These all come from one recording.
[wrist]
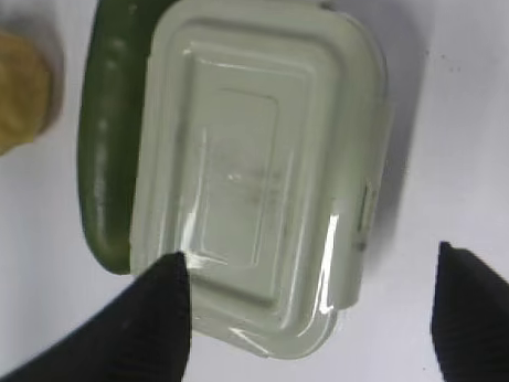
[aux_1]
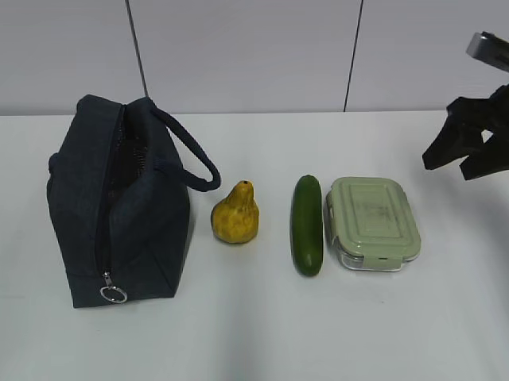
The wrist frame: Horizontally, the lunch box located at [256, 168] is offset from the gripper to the left.
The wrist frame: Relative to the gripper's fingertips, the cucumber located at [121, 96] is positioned 88 millimetres to the left, 0 millimetres up and 154 millimetres forward.
